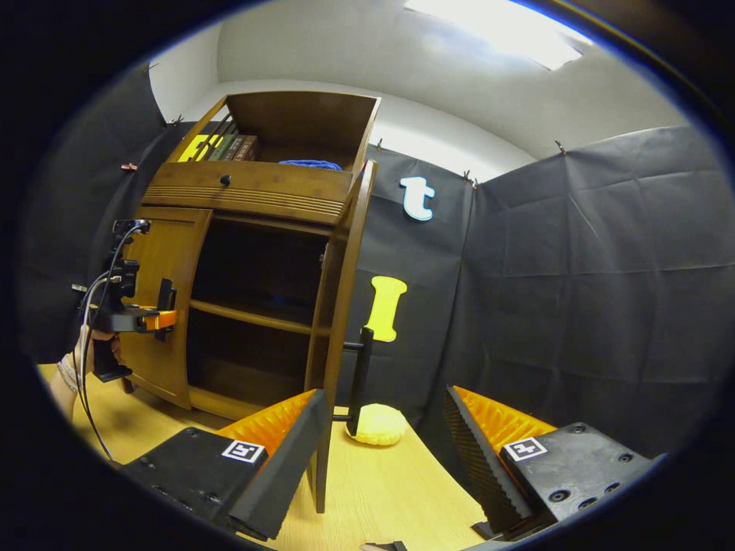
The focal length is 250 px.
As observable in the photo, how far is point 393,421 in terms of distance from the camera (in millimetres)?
555

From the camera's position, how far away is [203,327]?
2.514 ft

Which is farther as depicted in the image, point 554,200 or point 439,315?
point 439,315

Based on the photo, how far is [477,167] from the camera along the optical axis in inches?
58.40

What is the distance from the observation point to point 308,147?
2.940ft

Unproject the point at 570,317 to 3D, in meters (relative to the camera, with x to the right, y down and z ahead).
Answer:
(0.619, 0.145, 0.555)

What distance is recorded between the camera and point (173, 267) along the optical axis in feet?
1.369

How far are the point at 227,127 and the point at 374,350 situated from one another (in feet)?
4.157

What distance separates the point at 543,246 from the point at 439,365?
2.529 feet

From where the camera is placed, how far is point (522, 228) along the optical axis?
830mm

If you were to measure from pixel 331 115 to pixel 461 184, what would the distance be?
33.27 inches

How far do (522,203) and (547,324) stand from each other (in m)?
0.583

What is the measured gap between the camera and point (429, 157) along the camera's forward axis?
1.328m

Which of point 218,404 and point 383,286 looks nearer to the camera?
point 218,404

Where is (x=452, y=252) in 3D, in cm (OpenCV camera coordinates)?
(41.3, -13.2, 114.4)

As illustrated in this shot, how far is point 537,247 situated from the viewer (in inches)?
29.14

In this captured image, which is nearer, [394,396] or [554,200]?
[554,200]

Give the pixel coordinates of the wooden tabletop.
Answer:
[382,490]
